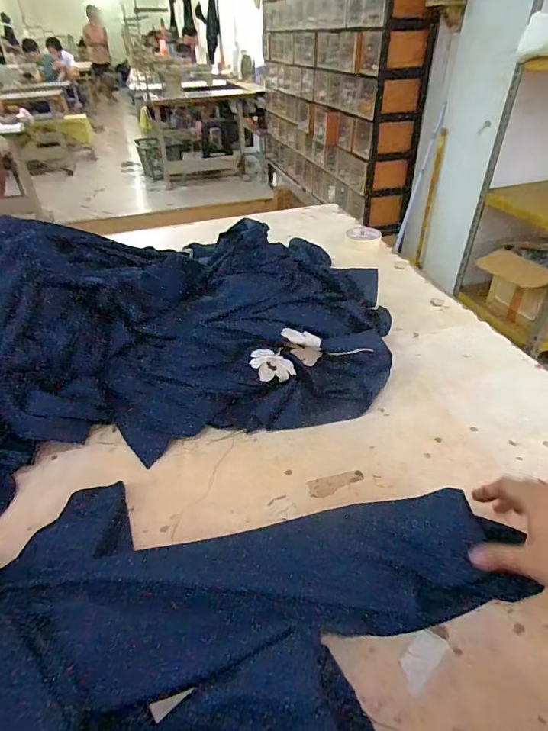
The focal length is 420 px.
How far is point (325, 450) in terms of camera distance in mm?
528

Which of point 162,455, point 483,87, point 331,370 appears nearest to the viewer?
point 162,455

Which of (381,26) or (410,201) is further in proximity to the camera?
(410,201)

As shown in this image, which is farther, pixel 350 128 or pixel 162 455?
pixel 350 128

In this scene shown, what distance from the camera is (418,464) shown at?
0.507 meters

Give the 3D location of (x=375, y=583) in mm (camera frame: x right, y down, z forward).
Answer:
(93, 200, 389)

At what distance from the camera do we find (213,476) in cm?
50.6

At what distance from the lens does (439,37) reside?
1797 millimetres

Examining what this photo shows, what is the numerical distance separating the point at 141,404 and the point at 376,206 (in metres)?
2.067

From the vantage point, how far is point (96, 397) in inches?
22.39

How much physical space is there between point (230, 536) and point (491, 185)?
175.7 cm

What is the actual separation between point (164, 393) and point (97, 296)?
8.06 inches

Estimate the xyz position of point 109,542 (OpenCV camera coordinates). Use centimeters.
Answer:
(-16.7, 18.0, 43.0)

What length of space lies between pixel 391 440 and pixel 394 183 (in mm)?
2033

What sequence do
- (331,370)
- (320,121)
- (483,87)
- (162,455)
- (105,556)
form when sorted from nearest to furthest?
(105,556)
(162,455)
(331,370)
(483,87)
(320,121)

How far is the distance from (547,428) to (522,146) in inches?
55.06

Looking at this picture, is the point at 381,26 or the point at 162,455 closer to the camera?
the point at 162,455

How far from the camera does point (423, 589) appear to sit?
38.0cm

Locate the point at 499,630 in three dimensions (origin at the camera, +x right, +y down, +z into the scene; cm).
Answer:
(19.5, 22.9, 36.7)

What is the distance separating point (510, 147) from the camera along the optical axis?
155.4cm

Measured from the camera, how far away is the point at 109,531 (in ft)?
1.451

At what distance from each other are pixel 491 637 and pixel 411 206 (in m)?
2.108

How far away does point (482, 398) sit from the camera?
582 millimetres
